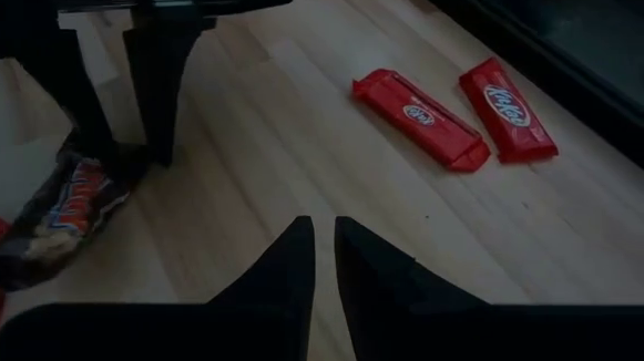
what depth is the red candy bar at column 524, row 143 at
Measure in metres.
It's 0.215 m away.
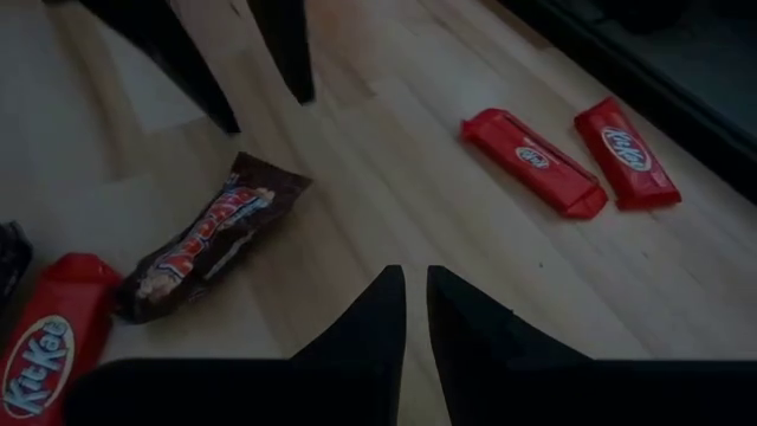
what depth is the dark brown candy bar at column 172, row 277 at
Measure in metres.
It's 0.154 m away.
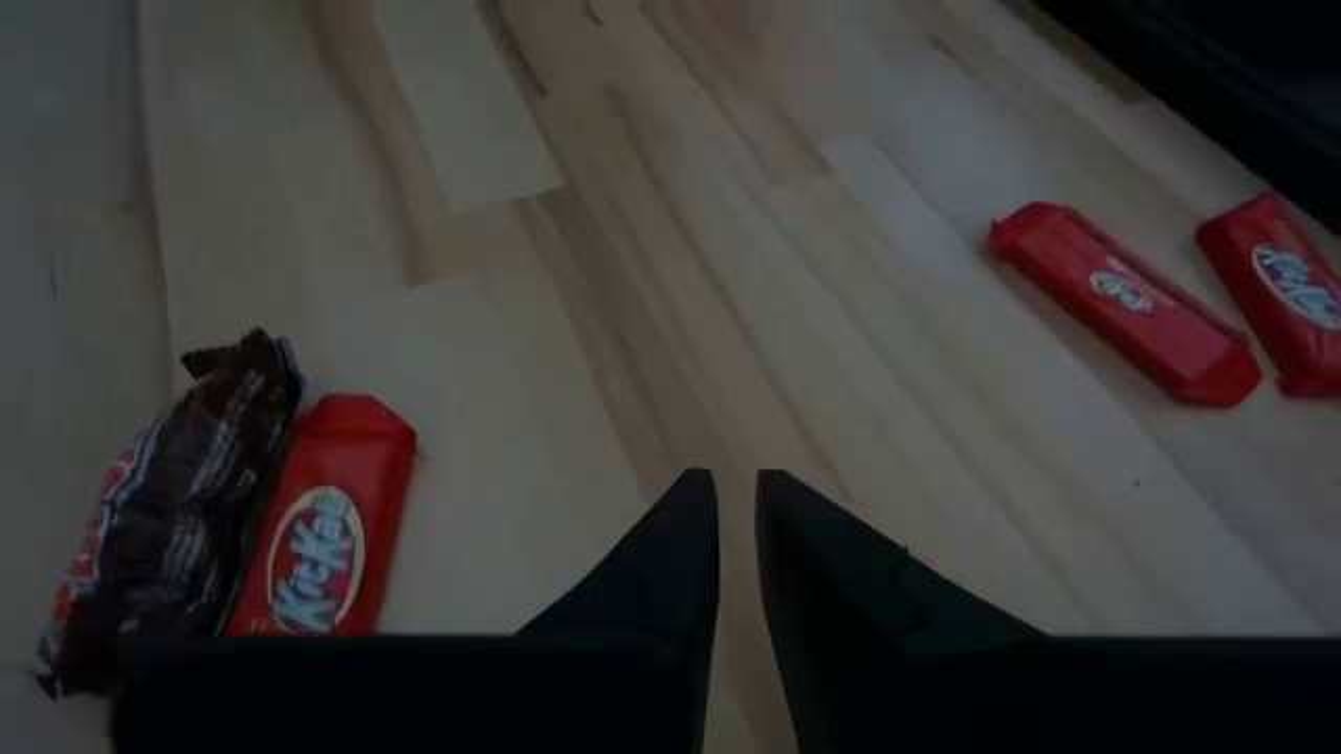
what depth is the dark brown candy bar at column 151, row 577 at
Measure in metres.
It's 0.149 m away.
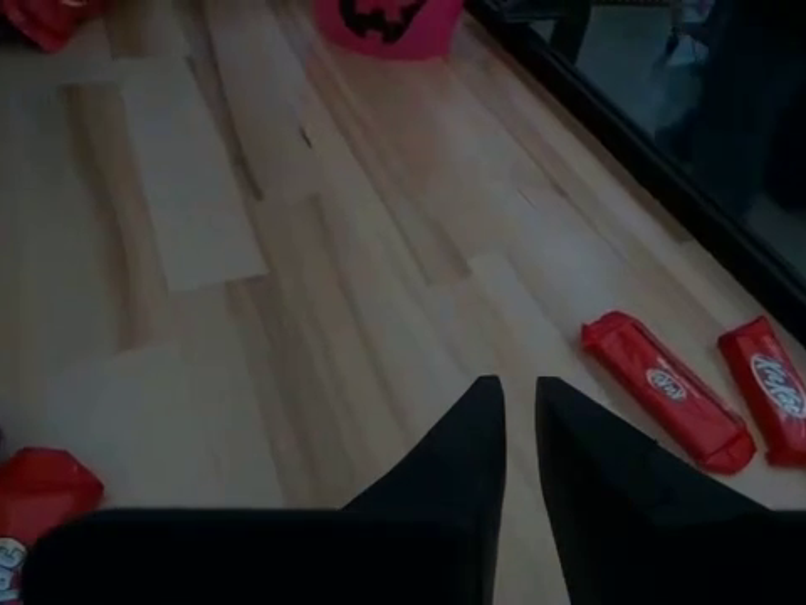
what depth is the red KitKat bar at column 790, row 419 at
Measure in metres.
It's 0.249 m away.
